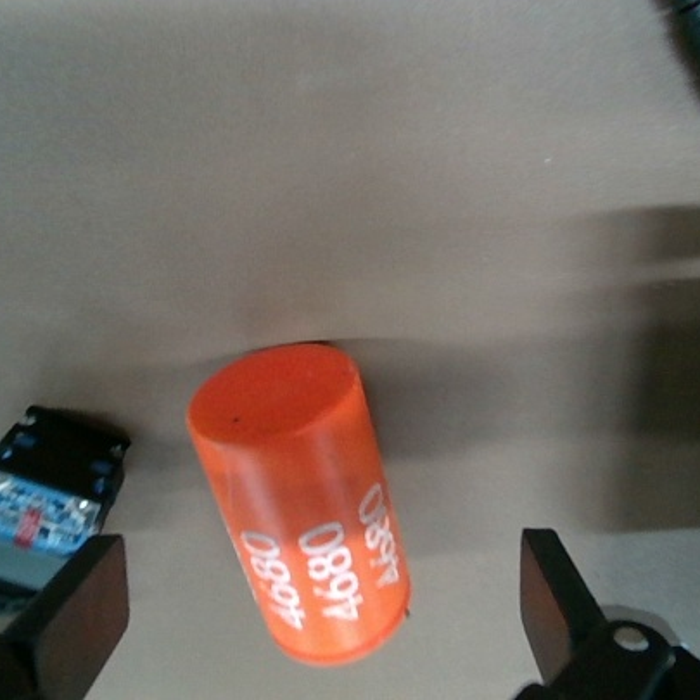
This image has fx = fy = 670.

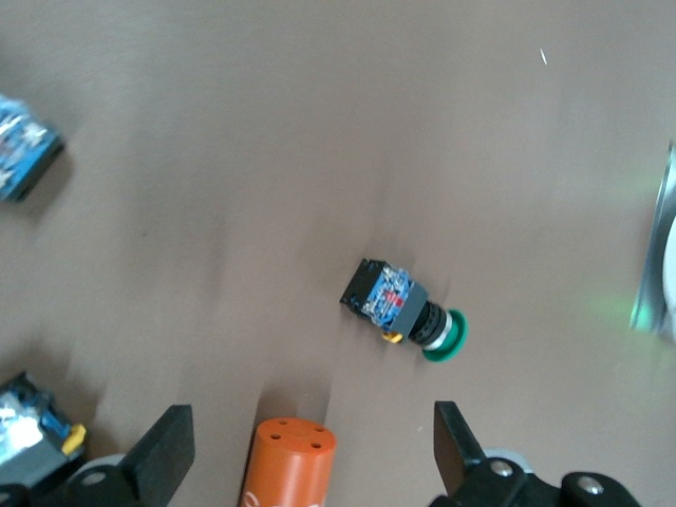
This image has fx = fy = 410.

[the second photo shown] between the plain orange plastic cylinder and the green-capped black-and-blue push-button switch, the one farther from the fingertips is the green-capped black-and-blue push-button switch.
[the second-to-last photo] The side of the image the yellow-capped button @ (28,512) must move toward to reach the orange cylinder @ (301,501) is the right.
